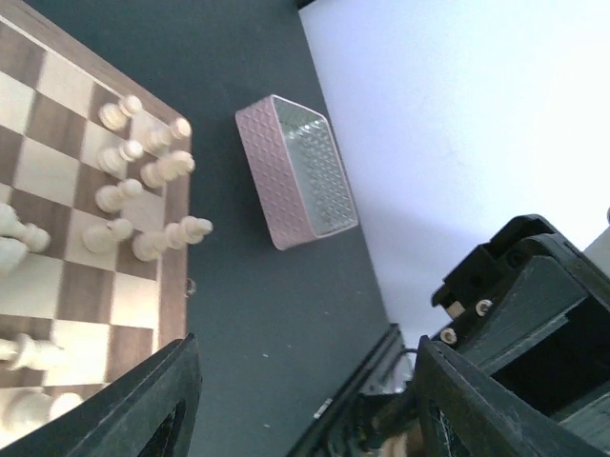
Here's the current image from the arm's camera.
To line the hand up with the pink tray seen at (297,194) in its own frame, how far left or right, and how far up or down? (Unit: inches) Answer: The sideways and vertical offset from the gripper's axis to the pink tray seen at (297,194) is 0.6 inches to the left and 2.7 inches down.
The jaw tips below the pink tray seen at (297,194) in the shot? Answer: Yes.
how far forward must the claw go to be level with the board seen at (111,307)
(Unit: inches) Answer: The board seen at (111,307) is 3.8 inches ahead.
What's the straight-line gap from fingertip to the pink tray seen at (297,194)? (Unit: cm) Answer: Approximately 32.1 centimeters.
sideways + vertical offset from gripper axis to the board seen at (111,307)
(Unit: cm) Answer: To line the gripper up with the board seen at (111,307) in its own frame, it should move 11.2 centimeters to the left and 5.8 centimeters down.
